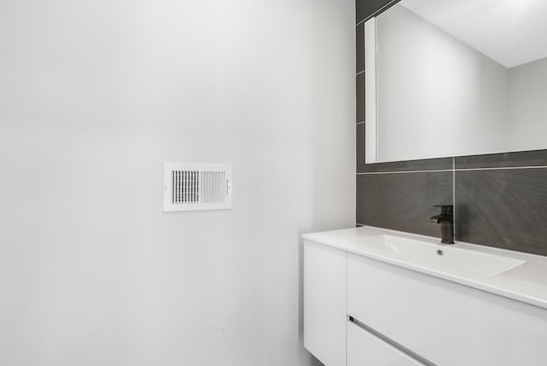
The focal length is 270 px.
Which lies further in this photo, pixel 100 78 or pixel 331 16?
pixel 331 16

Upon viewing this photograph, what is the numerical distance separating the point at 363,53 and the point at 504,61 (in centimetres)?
67

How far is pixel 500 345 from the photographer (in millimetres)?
662

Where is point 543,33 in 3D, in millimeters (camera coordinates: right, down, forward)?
(884, -492, 939)

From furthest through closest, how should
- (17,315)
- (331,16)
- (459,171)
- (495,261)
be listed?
(331,16)
(459,171)
(495,261)
(17,315)

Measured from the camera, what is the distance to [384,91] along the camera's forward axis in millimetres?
1428

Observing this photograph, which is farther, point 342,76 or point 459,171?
point 342,76

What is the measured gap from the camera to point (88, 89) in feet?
2.93

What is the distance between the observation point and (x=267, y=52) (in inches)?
49.3

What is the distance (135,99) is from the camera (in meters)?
0.97

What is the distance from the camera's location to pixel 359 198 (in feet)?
5.12

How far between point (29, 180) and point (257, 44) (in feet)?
3.32

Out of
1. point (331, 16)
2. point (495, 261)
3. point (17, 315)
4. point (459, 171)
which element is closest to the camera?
point (17, 315)

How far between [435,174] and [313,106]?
25.0 inches

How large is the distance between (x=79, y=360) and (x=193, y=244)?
1.71ft

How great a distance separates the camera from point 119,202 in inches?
37.1

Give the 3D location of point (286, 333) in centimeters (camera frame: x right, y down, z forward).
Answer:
(6, 73, 132)

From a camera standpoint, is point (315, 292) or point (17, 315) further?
point (315, 292)

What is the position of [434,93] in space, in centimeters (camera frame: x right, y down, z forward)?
(70, -39, 123)

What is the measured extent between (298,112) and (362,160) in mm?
471

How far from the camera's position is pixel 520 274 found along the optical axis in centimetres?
76

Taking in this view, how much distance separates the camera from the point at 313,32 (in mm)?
1402

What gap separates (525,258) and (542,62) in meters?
0.65
